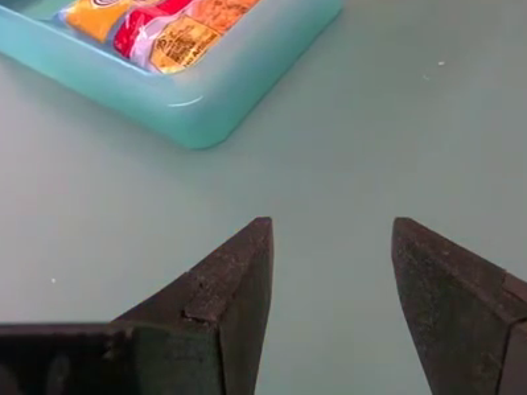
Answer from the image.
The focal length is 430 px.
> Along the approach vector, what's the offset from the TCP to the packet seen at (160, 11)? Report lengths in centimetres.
18.6 centimetres.
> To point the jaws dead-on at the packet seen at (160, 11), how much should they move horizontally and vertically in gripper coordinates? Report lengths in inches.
Left: 3.7 inches, up: 2.1 inches.
